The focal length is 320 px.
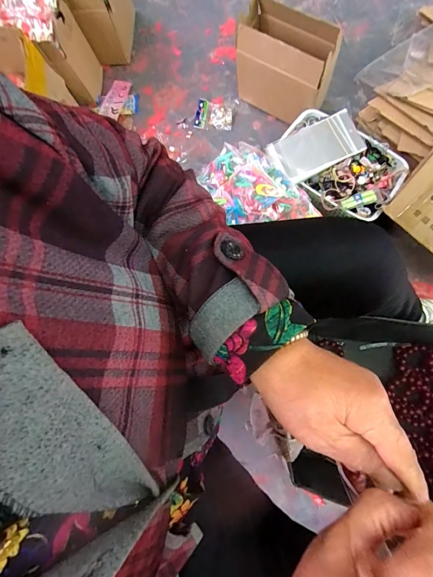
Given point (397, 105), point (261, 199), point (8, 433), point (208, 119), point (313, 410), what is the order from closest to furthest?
point (8, 433), point (313, 410), point (261, 199), point (397, 105), point (208, 119)

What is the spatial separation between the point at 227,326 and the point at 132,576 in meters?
0.169

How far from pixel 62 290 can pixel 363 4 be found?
48.81 inches

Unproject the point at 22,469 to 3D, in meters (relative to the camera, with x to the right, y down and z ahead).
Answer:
(-0.085, 0.078, 0.152)

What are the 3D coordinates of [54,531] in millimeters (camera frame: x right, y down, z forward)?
(-83, 123, 181)

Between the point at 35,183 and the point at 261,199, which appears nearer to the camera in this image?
the point at 35,183

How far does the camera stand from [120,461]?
0.634ft

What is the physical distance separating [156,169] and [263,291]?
0.471 ft

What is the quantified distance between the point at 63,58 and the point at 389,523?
3.463 feet

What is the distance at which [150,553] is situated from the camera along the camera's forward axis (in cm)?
23.5

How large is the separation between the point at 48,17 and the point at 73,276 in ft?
3.007

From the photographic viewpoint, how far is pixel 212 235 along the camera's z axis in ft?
0.797

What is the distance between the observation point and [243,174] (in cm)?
61.6

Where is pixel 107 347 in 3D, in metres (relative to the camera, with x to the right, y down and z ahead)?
(-0.064, 0.033, 0.196)

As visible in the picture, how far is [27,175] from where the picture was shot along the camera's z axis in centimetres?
15.4

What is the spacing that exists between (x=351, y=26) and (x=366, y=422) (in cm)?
115.2

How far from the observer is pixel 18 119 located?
0.148m

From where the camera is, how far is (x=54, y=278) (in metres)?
0.178

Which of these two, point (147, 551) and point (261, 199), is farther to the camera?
point (261, 199)

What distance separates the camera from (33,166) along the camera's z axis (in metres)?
0.153

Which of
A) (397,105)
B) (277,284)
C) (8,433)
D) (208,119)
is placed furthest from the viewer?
(208,119)

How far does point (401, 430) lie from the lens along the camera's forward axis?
0.197m

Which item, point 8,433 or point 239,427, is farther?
point 239,427
